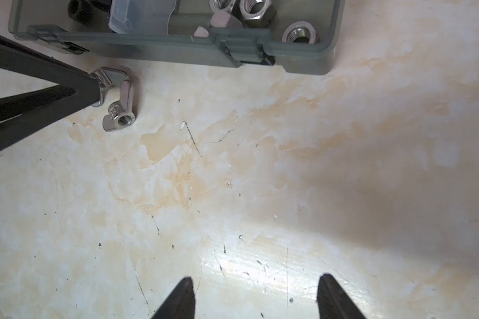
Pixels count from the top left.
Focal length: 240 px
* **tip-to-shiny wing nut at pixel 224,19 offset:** 1in left, 4in up, 5in forward.
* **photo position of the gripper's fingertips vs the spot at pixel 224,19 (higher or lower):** Lower.
